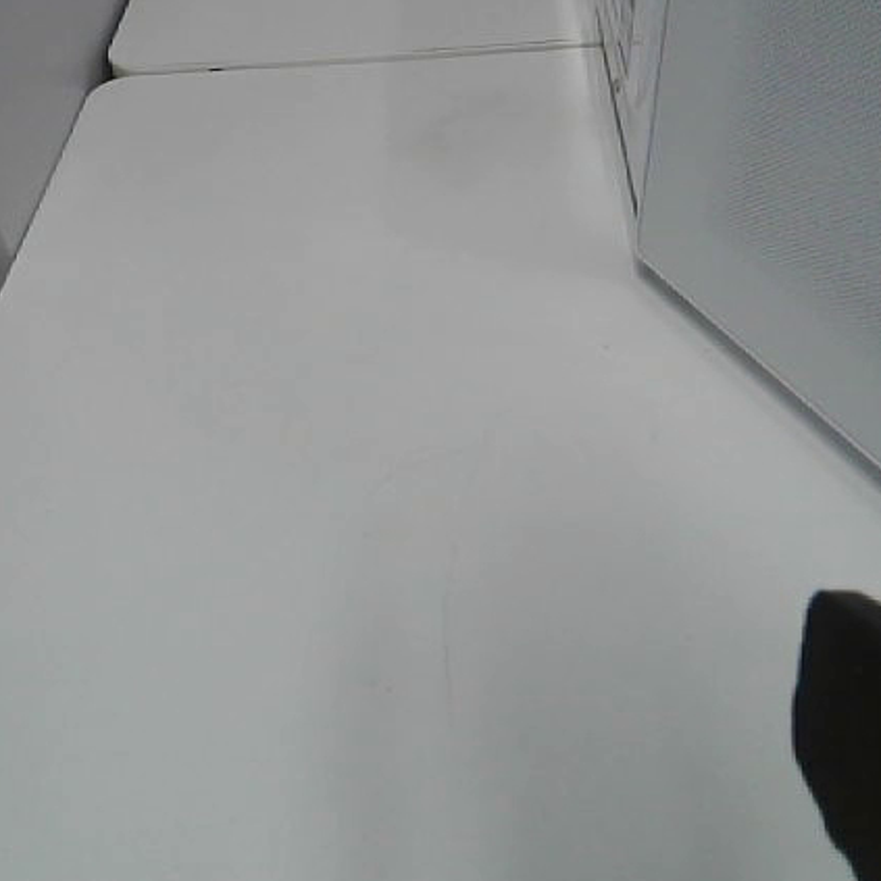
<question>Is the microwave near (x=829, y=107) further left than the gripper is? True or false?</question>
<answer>False.</answer>
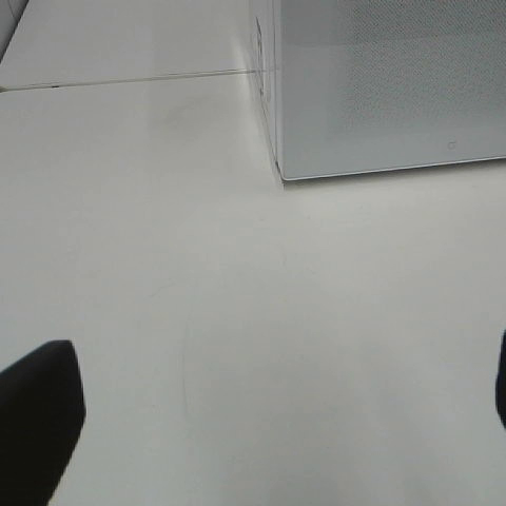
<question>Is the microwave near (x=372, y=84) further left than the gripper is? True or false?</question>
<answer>False.</answer>
